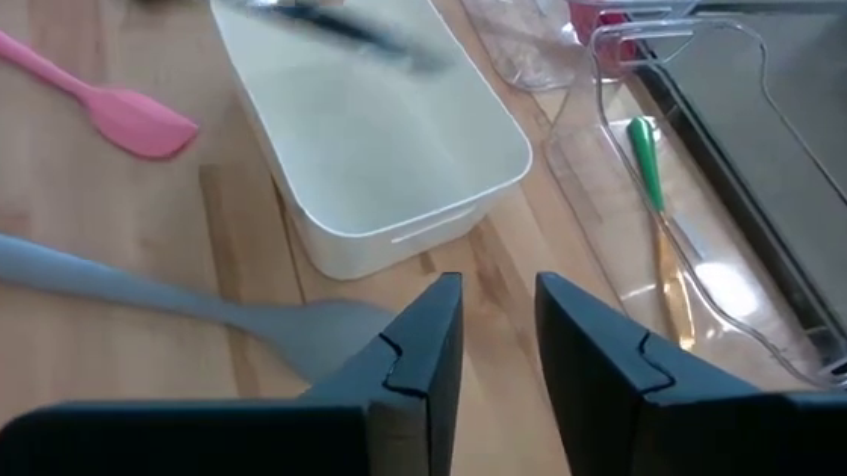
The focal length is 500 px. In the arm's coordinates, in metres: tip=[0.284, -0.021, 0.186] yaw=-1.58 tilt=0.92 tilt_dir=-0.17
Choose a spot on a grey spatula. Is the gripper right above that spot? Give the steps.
Grey spatula: pixel (318, 331)
Going straight down, the gripper lands at: (407, 427)
Error right in the picture ≈ -0.055 m
Error up in the picture ≈ 0.049 m
Picture right, in the arm's axes = (cos(yaw), sin(yaw)) = (cos(-1.58), sin(-1.58)) = (-0.009, -1.000)
Picture up, in the arm's axes = (-sin(yaw), cos(yaw)) = (1.000, -0.009)
Move = error right × picture right + error up × picture up = -0.055 × (-0.009, -1.000) + 0.049 × (1.000, -0.009) = (0.049, 0.055) m
Target = tip + move = (0.284, -0.021) + (0.049, 0.055) = (0.333, 0.034) m
Distance to move = √(0.049² + 0.055²) = 0.074 m
Lined up (within 0.02 m)? 0.074 ≥ 0.02, so no
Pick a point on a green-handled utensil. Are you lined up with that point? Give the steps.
Green-handled utensil: pixel (673, 295)
Going straight down, the gripper lands at: (407, 427)
Error right in the picture ≈ 0.195 m
Error up in the picture ≈ 0.099 m
Picture right, in the arm's axes = (cos(yaw), sin(yaw)) = (cos(-1.58), sin(-1.58)) = (-0.009, -1.000)
Picture up, in the arm's axes = (-sin(yaw), cos(yaw)) = (1.000, -0.009)
Move = error right × picture right + error up × picture up = 0.195 × (-0.009, -1.000) + 0.099 × (1.000, -0.009) = (0.097, -0.196) m
Target = tip + move = (0.284, -0.021) + (0.097, -0.196) = (0.381, -0.217) m
Distance to move = √(0.097² + (-0.196)²) = 0.219 m
Lined up (within 0.02 m)? 0.219 ≥ 0.02, so no
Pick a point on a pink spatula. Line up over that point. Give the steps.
Pink spatula: pixel (142, 127)
Going straight down, the gripper lands at: (407, 427)
Error right in the picture ≈ -0.186 m
Error up in the picture ≈ 0.172 m
Picture right, in the arm's axes = (cos(yaw), sin(yaw)) = (cos(-1.58), sin(-1.58)) = (-0.009, -1.000)
Picture up, in the arm's axes = (-sin(yaw), cos(yaw)) = (1.000, -0.009)
Move = error right × picture right + error up × picture up = -0.186 × (-0.009, -1.000) + 0.172 × (1.000, -0.009) = (0.174, 0.184) m
Target = tip + move = (0.284, -0.021) + (0.174, 0.184) = (0.458, 0.163) m
Distance to move = √(0.174² + 0.184²) = 0.253 m
Lined up already (within 0.02 m)? 0.253 ≥ 0.02, so no
